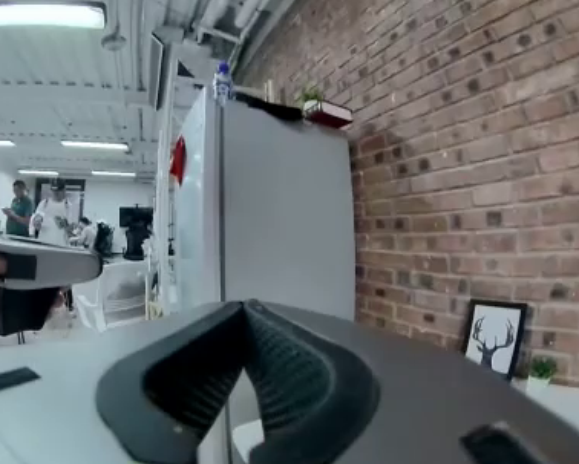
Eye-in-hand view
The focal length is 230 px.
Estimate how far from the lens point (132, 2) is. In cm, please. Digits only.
99.3

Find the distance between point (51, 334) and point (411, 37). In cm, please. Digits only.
340.0

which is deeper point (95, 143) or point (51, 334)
point (95, 143)

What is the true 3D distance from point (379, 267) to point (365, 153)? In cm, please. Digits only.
41.4

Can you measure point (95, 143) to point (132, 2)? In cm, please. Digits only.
267.1

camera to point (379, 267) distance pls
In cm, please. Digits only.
84.2

